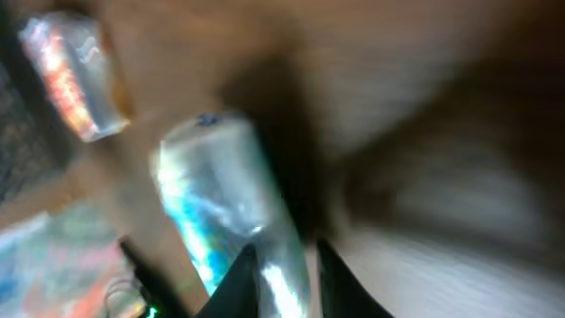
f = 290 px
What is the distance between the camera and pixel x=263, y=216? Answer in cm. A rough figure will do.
Around 9 cm.

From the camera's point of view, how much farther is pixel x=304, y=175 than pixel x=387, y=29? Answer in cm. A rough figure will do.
by 4 cm

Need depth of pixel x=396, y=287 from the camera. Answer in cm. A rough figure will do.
About 10 cm from the camera.

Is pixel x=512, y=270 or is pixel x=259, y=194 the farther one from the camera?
Pixel x=259, y=194, by depth.

